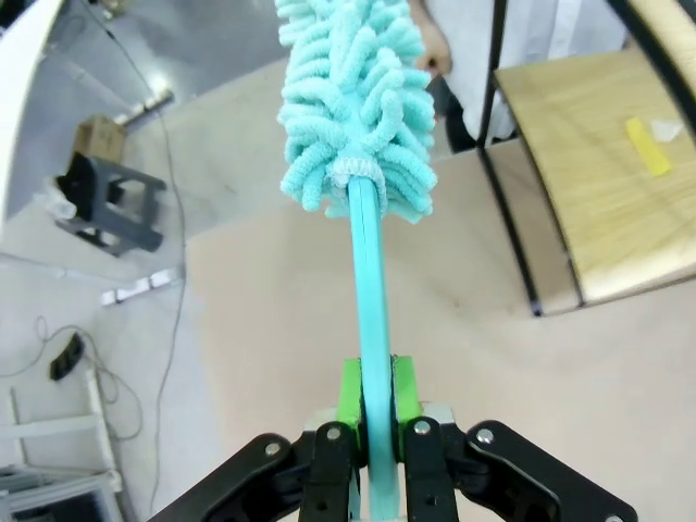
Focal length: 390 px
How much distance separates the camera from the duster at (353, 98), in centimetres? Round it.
approx. 13 centimetres
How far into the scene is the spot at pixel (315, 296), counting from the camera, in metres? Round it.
approx. 0.45 metres
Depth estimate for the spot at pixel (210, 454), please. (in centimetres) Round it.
approx. 136 centimetres
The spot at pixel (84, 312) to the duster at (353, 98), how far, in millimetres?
approx. 2019 millimetres
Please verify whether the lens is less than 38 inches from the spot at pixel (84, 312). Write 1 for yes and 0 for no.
0
